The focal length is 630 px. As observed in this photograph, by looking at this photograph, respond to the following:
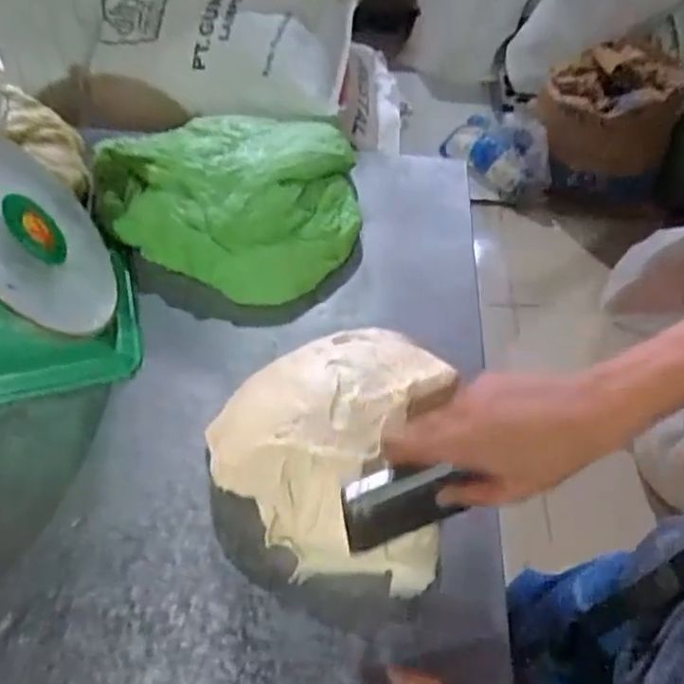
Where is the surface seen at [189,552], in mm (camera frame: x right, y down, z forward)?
(-123, 170, 511)

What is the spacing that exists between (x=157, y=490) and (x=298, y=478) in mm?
129

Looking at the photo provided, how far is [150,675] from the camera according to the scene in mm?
461

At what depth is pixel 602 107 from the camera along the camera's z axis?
1.63 metres

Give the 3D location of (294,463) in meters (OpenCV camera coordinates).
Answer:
(-0.038, 0.096, 0.496)

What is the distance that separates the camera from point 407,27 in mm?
1961

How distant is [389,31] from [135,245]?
1.54m

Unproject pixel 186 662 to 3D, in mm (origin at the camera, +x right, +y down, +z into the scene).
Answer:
(-115, 237, 468)

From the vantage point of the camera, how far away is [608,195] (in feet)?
6.10

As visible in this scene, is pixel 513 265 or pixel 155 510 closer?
pixel 155 510

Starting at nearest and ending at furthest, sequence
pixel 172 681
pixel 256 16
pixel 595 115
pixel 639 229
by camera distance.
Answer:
pixel 172 681
pixel 256 16
pixel 595 115
pixel 639 229

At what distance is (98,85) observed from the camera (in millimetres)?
804

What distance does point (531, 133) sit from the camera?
1.71m

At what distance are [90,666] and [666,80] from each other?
1.82 meters

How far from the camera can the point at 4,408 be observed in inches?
22.18

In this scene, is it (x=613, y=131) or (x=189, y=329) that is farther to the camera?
(x=613, y=131)

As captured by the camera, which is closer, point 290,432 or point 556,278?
point 290,432

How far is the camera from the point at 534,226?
6.137 ft

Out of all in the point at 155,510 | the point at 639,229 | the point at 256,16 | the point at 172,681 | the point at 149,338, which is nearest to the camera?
the point at 172,681

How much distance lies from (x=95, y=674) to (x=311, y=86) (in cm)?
65.6

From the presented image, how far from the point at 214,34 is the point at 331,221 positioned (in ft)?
1.02

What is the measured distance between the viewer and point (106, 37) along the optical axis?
32.44 inches

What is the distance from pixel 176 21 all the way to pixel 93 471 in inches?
22.44
